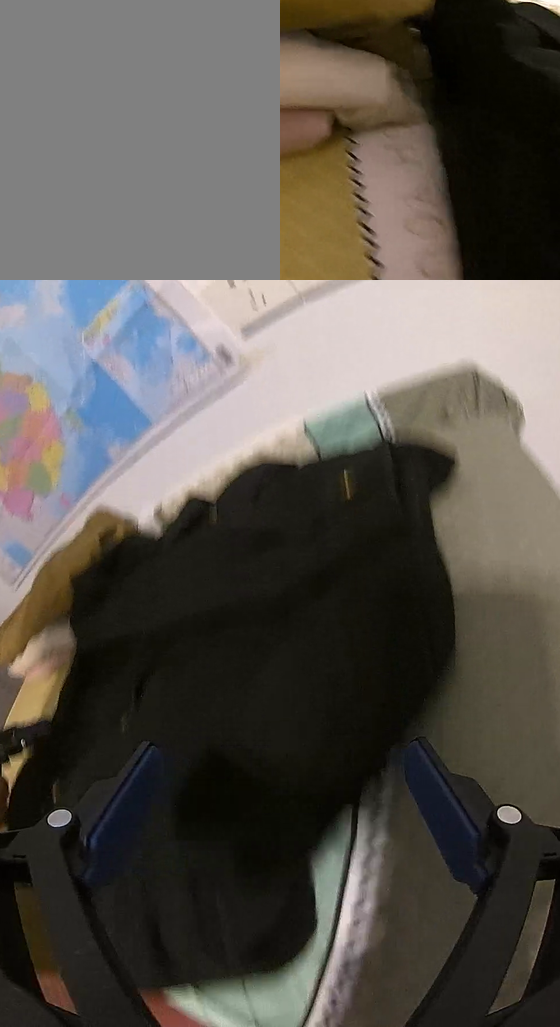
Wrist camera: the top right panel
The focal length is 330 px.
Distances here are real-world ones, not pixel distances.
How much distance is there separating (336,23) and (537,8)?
0.777ft

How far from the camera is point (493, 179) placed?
0.495ft

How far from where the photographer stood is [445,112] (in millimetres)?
195

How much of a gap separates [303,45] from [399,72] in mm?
66

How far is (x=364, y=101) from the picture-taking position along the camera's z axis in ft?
0.520

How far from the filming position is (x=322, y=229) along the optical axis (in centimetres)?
14.1

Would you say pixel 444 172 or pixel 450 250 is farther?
pixel 444 172

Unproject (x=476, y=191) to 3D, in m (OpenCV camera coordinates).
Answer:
(0.026, 0.024, 0.149)

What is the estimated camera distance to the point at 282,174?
0.523 feet

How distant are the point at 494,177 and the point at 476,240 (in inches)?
1.28

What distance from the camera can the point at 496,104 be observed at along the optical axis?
0.180 meters

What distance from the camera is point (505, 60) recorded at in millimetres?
186

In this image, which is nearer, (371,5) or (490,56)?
(371,5)

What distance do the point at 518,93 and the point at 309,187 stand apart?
120mm

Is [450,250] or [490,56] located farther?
[490,56]

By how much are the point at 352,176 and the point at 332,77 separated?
51mm

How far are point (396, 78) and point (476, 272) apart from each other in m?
0.111

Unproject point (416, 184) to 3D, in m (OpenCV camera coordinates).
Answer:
(-0.002, 0.022, 0.163)

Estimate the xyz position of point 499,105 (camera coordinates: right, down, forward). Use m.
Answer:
(0.042, -0.020, 0.179)

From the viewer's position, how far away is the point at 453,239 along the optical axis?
0.463 ft

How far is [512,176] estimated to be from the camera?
151 mm
